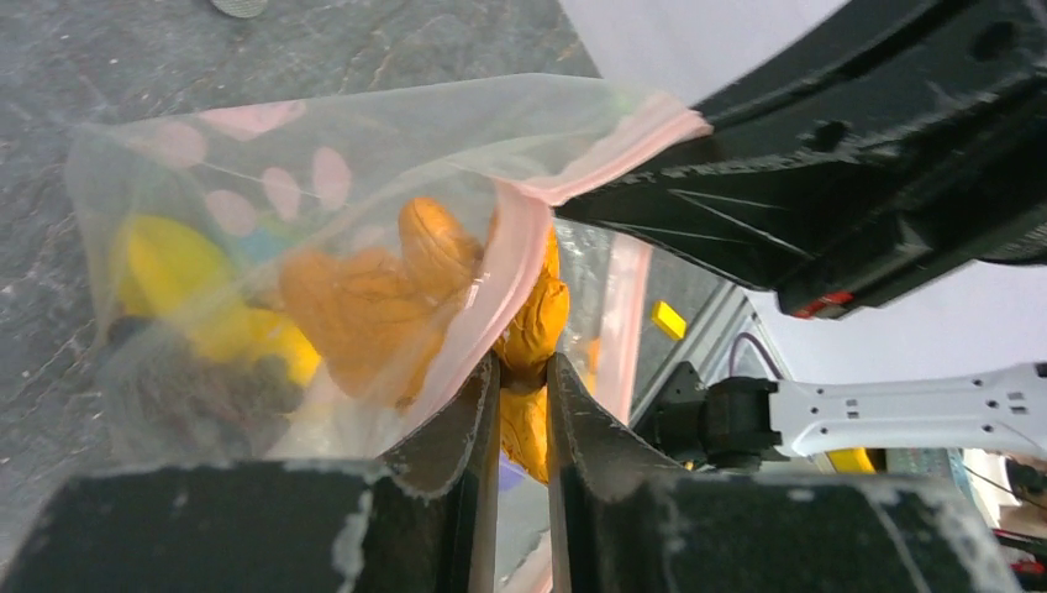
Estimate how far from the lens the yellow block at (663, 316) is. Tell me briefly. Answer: 654 mm, roughly.
